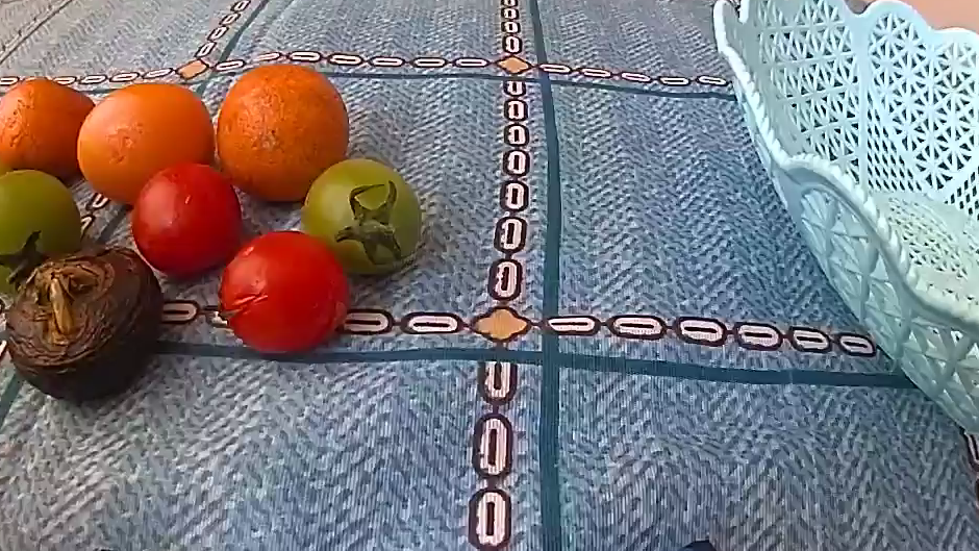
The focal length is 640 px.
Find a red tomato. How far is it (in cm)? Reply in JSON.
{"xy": [284, 283], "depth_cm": 13.2}
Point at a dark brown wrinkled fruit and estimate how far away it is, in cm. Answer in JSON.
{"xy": [82, 321], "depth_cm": 12.8}
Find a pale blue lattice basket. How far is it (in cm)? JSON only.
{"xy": [886, 156], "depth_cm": 17.8}
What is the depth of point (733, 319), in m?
0.14
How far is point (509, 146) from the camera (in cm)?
19.3
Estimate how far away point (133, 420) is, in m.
0.14
